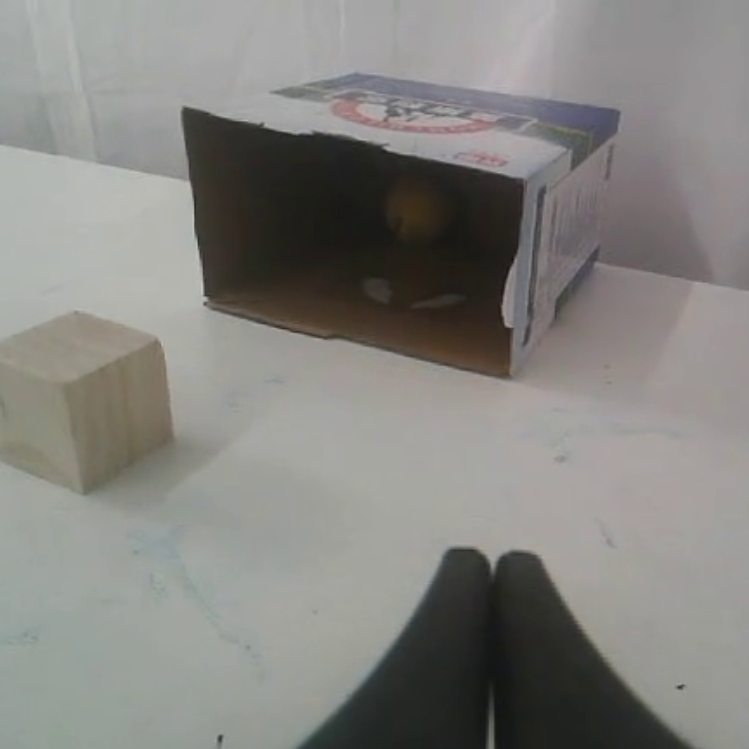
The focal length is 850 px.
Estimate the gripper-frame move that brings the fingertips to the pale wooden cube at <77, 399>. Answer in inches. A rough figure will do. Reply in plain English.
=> The TCP reaches the pale wooden cube at <77, 399> after a tool-frame translation of 8 in to the left, 3 in down and 11 in forward.
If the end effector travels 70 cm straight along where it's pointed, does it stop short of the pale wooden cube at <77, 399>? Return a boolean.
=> false
